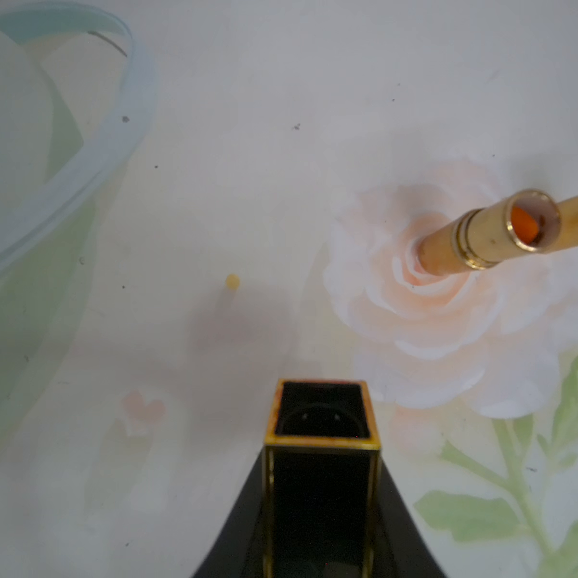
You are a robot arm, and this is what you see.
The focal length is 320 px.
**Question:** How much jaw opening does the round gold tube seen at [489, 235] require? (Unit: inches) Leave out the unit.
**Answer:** 0.7

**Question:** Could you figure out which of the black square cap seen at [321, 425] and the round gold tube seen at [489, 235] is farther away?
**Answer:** round gold tube

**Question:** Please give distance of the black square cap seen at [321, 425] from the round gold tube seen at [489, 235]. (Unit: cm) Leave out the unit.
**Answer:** 6.9

